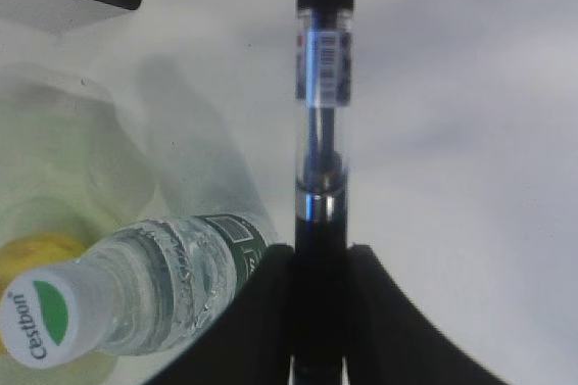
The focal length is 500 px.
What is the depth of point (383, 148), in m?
0.314
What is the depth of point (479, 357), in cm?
29.0
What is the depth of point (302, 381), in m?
0.104
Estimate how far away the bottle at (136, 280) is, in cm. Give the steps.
Actual size ≈ 5.4 cm
Edges: (116, 231), (164, 350)
Apparent size = √((164 − 116)² + (350 − 231)²) = 128 px
Distance = focal length × actual size / apparent size = 500 × 5.4 / 128 = 21.1 cm
